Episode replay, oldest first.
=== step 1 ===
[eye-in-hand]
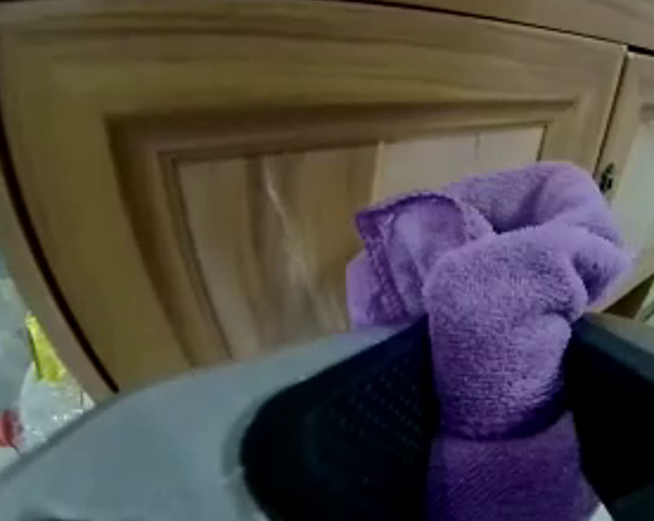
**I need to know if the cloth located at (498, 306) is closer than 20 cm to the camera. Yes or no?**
Yes

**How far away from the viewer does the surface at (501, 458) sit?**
9.7 cm from the camera.

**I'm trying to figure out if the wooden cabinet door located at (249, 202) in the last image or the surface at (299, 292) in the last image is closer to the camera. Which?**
The wooden cabinet door located at (249, 202) in the last image, it seems.

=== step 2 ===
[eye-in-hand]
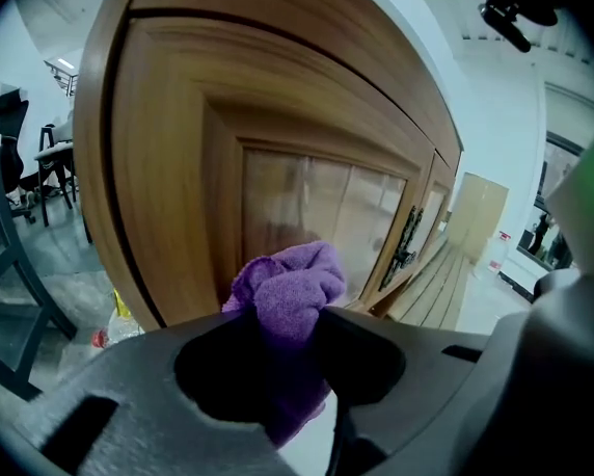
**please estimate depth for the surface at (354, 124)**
Around 7.3 cm.

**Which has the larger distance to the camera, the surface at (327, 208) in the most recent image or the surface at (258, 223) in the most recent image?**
The surface at (327, 208) in the most recent image is further away.

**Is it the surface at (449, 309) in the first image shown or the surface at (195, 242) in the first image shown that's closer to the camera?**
The surface at (449, 309) in the first image shown sits closer.

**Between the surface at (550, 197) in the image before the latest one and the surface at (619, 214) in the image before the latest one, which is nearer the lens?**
That would be the surface at (550, 197) in the image before the latest one.

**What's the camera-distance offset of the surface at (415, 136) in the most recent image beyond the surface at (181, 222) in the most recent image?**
The gap is 5.7 cm.

